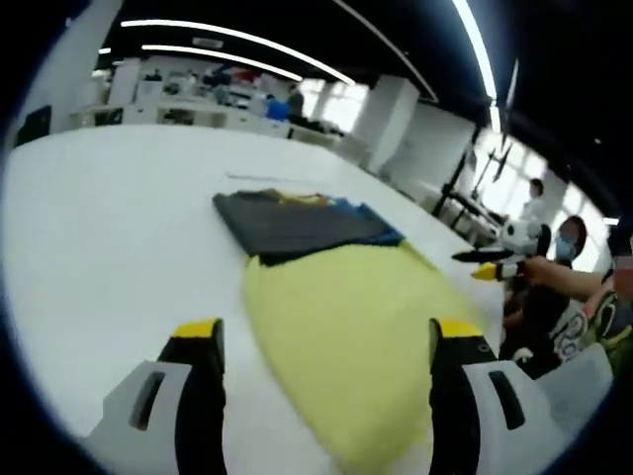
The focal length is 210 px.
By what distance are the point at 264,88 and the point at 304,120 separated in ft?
13.22

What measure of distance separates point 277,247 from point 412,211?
0.61m

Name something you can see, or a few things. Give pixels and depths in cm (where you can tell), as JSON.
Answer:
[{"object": "white table", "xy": [108, 228]}, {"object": "pale yellow garment", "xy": [346, 327], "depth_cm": 18.9}, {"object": "person", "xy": [558, 288]}]

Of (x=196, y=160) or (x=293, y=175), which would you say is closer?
(x=196, y=160)

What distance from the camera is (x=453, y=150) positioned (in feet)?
12.35

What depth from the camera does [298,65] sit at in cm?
473.0

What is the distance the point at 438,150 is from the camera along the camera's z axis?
13.102ft

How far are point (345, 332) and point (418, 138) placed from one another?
17.093ft

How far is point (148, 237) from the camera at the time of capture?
174mm

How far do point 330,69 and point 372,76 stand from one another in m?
1.11

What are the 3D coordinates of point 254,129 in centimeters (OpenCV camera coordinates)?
(-76.9, -113.4, 201.7)

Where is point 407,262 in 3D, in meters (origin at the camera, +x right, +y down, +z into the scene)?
(0.148, 0.054, 0.352)

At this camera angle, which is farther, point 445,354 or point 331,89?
point 331,89

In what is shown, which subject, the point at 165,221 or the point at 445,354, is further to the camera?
the point at 165,221

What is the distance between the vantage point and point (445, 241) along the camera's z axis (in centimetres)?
56.1

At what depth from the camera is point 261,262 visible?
0.721 feet

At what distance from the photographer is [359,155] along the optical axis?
264.3cm

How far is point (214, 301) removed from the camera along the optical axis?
0.519 ft
